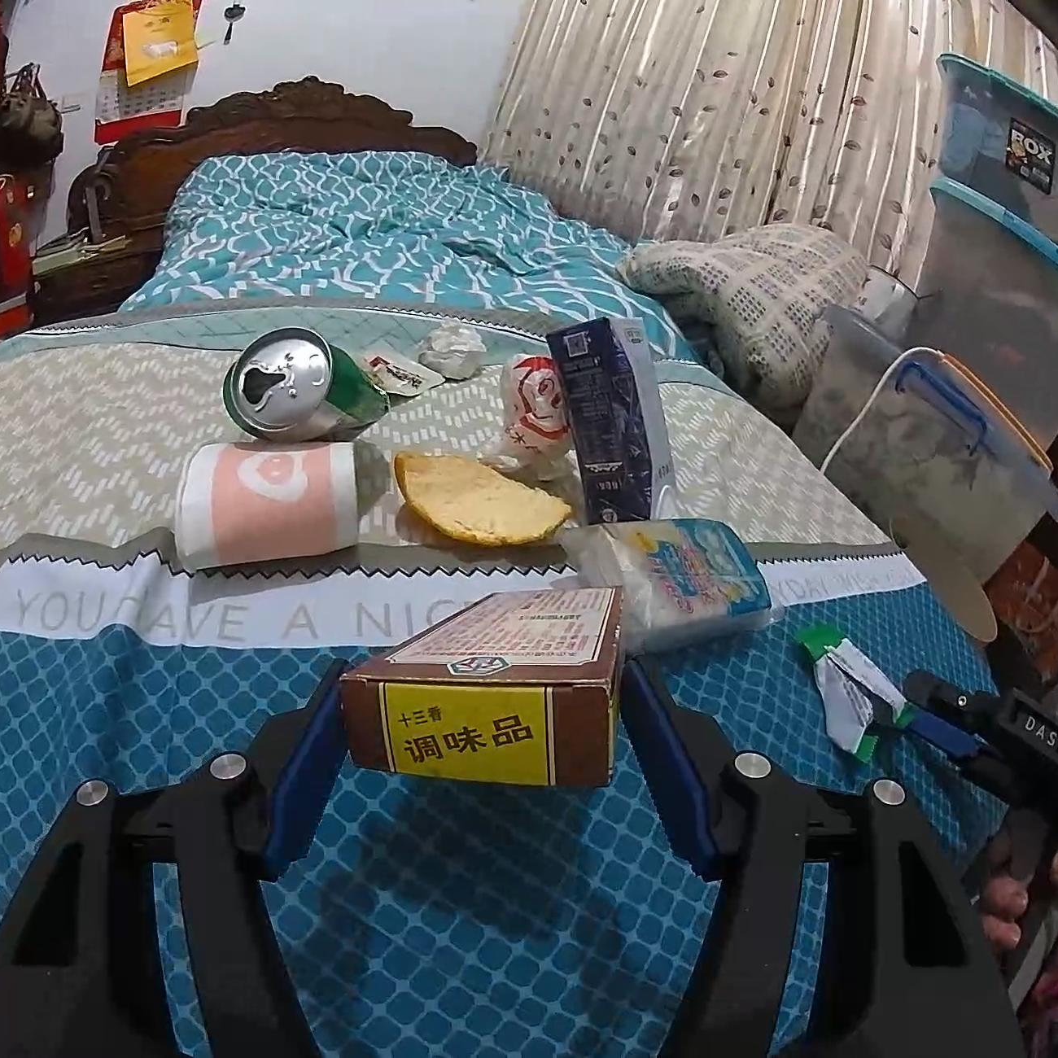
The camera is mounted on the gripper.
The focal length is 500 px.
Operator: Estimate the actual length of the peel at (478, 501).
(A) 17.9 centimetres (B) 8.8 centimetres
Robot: B
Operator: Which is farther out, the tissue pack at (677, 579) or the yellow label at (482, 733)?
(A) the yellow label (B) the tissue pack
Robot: B
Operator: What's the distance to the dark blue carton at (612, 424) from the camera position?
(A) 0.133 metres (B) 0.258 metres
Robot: B
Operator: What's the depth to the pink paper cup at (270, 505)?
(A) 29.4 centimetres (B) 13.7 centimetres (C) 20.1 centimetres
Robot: C
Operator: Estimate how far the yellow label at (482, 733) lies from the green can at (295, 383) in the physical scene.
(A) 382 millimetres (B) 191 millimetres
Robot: B
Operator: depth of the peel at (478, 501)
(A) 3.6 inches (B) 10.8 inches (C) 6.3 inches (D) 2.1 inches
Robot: B
